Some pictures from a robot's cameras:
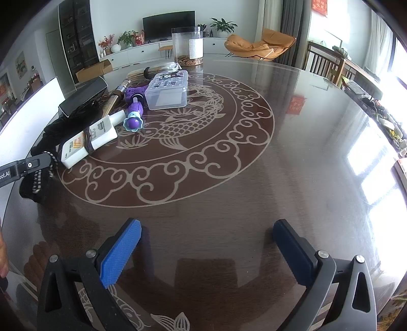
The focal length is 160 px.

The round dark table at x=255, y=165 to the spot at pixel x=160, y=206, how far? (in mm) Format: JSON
{"estimate_mm": 99}
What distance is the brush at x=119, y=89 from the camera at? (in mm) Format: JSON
{"estimate_mm": 237}
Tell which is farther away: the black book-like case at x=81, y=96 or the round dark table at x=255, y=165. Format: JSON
{"estimate": "black book-like case"}
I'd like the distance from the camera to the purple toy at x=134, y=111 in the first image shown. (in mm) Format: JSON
{"estimate_mm": 181}
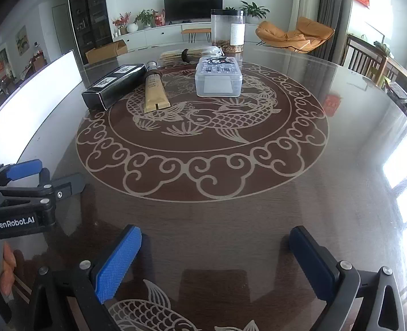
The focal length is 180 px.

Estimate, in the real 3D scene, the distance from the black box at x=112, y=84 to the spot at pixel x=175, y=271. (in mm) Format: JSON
{"estimate_mm": 254}
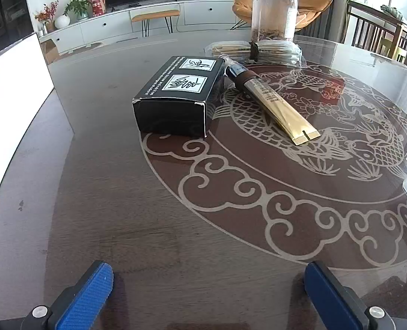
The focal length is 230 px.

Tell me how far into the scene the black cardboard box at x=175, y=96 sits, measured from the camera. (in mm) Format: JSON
{"estimate_mm": 162}
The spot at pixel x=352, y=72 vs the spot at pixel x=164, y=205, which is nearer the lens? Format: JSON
{"estimate": "spot at pixel x=164, y=205"}
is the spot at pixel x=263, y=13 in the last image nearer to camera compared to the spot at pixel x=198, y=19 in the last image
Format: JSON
{"estimate": true}
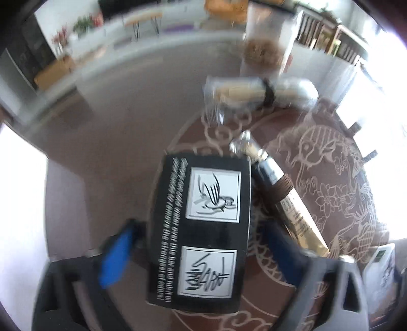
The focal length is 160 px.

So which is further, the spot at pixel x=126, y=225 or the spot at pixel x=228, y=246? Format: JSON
{"estimate": "spot at pixel x=126, y=225"}
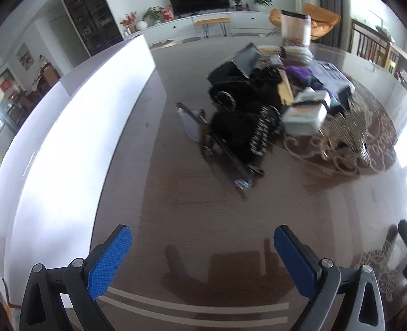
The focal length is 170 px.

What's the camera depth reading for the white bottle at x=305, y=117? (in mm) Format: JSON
{"estimate_mm": 143}
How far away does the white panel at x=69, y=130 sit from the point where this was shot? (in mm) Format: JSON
{"estimate_mm": 122}
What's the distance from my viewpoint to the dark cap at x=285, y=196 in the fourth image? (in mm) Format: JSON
{"estimate_mm": 106}
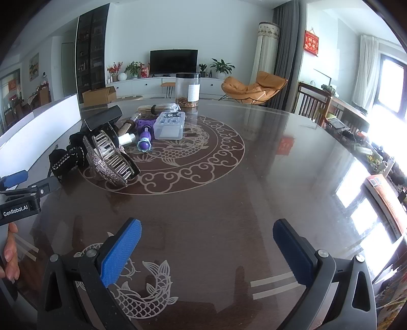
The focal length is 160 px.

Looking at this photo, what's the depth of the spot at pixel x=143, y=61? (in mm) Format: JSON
{"estimate_mm": 2211}
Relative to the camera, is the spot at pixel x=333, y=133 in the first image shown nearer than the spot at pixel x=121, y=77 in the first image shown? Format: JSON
{"estimate": true}
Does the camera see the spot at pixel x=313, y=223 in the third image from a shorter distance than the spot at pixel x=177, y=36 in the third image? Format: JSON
{"estimate": true}
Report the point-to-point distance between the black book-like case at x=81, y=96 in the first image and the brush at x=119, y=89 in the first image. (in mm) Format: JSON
{"estimate_mm": 80}
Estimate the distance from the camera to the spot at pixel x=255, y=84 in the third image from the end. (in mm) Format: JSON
{"estimate_mm": 138}
